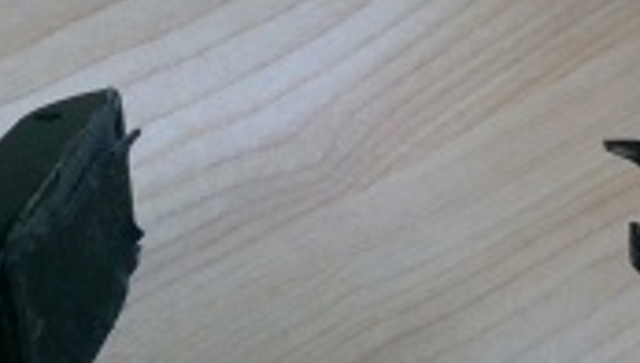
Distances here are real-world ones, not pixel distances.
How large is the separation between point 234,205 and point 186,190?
1.1 cm

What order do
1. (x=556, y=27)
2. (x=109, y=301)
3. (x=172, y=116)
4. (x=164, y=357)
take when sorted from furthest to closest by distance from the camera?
(x=556, y=27) > (x=172, y=116) > (x=164, y=357) > (x=109, y=301)

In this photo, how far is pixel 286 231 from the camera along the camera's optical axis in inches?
6.80

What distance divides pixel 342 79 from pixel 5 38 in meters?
0.077

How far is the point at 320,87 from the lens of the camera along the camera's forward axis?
19.2cm

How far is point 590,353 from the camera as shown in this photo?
6.81 inches

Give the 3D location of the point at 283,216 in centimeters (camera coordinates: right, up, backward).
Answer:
(-0.8, -0.8, -17.4)

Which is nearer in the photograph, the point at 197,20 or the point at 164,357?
the point at 164,357

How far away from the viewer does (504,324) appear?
0.566ft

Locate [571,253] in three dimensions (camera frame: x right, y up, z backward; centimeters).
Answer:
(5.8, -1.7, -18.4)

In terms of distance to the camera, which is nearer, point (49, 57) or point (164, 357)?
point (164, 357)

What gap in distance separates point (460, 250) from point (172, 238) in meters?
0.063

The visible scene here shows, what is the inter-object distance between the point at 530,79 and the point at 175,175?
9.5 cm

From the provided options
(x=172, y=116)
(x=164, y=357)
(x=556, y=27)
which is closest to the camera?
(x=164, y=357)

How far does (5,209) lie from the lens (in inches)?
3.06

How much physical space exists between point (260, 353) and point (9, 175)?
0.085 metres

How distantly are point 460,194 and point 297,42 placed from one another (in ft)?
0.178

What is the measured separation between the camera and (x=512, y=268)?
0.589ft

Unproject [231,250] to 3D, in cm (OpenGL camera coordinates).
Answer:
(-1.8, -1.4, -16.8)

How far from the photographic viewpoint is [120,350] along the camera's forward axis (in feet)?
0.506

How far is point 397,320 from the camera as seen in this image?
168 millimetres

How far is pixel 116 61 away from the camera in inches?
7.24
